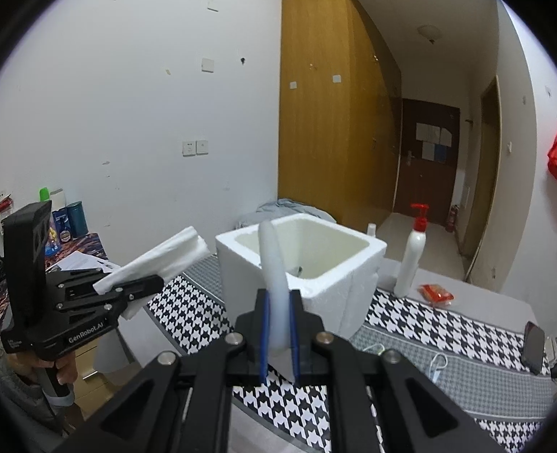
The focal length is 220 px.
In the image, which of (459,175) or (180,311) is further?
(459,175)

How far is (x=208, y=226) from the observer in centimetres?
138.2

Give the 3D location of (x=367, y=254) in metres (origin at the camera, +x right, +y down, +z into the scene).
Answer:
(0.111, 0.033, 0.258)

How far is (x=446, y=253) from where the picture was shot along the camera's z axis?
2158 millimetres

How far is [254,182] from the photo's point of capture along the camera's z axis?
1612 millimetres

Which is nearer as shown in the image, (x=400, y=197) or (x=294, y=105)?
(x=294, y=105)

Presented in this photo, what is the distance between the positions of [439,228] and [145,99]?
3.978m

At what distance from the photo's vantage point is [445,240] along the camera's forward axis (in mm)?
2505

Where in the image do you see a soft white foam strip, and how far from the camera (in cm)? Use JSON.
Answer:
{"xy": [274, 278], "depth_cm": 12.5}

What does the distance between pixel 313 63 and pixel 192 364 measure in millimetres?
1783

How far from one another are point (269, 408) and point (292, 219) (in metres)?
0.294

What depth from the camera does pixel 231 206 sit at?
149.0cm

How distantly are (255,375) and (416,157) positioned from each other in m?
3.985

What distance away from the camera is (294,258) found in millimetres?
399

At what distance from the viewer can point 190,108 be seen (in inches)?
41.25

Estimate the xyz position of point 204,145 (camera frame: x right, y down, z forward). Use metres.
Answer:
(-0.436, -0.482, 1.195)

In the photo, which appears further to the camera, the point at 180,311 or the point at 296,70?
the point at 296,70

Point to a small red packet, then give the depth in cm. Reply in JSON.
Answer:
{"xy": [436, 293], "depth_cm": 37.5}

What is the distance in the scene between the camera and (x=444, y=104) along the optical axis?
7.937ft

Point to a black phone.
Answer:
(533,348)
